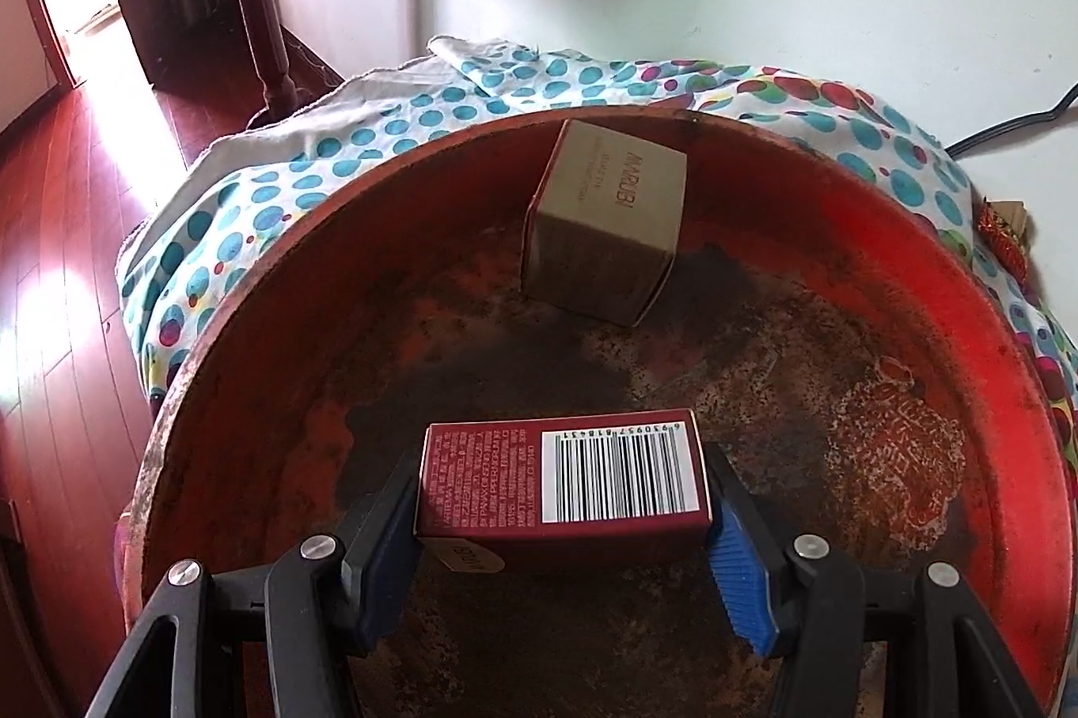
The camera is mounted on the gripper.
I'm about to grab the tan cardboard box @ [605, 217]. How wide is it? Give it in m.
0.042
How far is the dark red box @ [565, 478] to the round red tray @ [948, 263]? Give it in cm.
19.2
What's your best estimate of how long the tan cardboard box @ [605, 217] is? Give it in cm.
6.2
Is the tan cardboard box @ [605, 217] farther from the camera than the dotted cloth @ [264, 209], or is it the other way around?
dotted cloth
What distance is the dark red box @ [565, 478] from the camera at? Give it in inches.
3.9
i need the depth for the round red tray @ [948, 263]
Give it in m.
0.165
